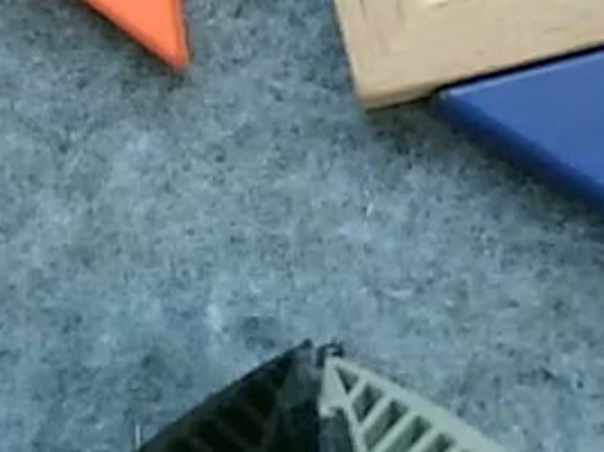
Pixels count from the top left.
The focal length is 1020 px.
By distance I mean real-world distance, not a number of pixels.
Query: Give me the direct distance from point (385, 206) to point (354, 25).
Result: 2.4 centimeters
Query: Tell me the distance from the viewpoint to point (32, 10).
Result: 13.8 centimeters
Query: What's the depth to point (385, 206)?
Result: 13.2 centimeters
